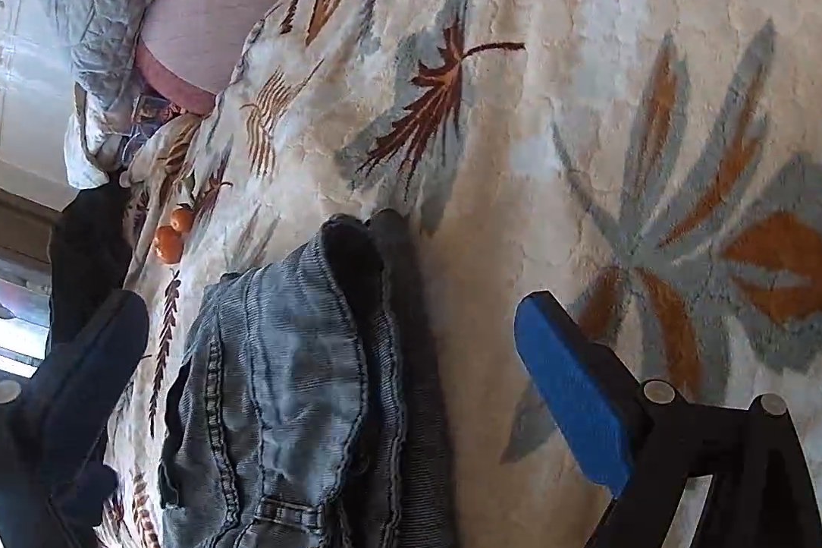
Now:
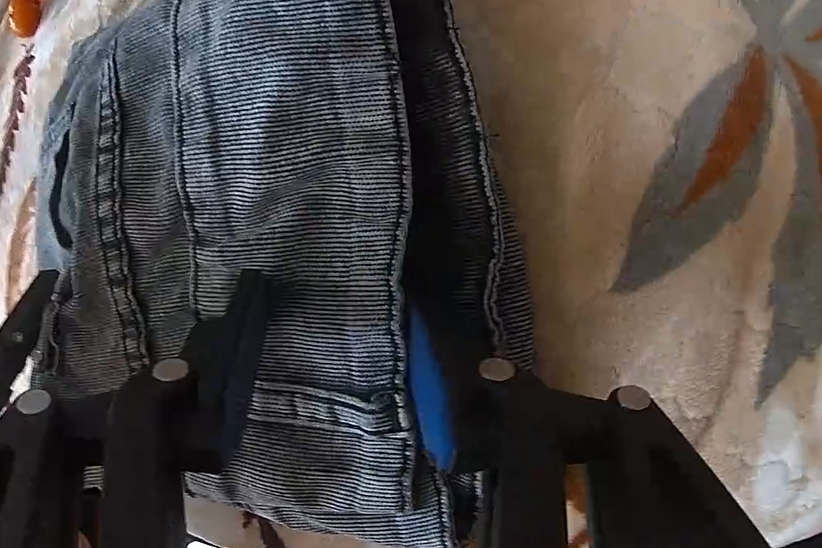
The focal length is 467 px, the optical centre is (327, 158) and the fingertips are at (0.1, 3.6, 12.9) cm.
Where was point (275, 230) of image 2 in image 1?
[300, 420]
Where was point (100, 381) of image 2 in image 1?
[208, 507]
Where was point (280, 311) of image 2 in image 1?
[301, 464]
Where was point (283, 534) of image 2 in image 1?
out of view
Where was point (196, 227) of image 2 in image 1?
[261, 418]
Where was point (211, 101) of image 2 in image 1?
[265, 351]
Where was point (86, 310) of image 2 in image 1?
[197, 465]
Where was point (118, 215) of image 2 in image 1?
[219, 410]
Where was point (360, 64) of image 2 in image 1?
[336, 335]
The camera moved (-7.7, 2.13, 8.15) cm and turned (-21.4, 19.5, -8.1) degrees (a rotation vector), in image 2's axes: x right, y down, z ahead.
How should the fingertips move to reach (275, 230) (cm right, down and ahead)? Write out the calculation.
Match in image 1: (300, 420)
Lens distortion: large, but it has little effect on this depth
Without the rotation = (300, 420) rotated by (21.4, -19.5, 8.1) degrees = (119, 218)
Parallax in x = 119 - 275 = -156 px
Pixels from centre = 119 - 327 = -208 px
Depth = (focal length * move right - pixels from centre * move ahead) / parallax = (467 * (-7.7) - (-208) * 8.15) / (-156) = (-3595.9 - (-1695.2)) / (-156) = -1900.7 / (-156) = 12.2 cm
Right of the camera = (x - centre x) * depth / focal length = (275 - 327) * 12.2 / 467 = -1.4 cm
Down from the camera = (y - centre y) * depth / focal length = (230 - 158) * 12.2 / 467 = 1.9 cm
From the fingertips = (right, down, depth) - fingertips = (-1.4, 1.9, 12.2) - (0.1, 3.6, 12.9) = (-1.5, -1.7, -0.7) cm
Is that point where the fingertips would close? no
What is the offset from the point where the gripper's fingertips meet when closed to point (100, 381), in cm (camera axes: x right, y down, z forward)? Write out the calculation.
Match in image 1: (208, 507)
Lens distortion: too large to triangulate
Depth by eye ~ 14.8 cm
Right of the camera ~ -8.6 cm
Down from the camera ~ 8.5 cm
From the fingertips = (right, down, depth) - fingertips = (-8.6, 8.5, 14.8) - (0.1, 3.6, 12.9) = (-8.7, 4.9, 1.9) cm
Is that point where the fingertips would close? no
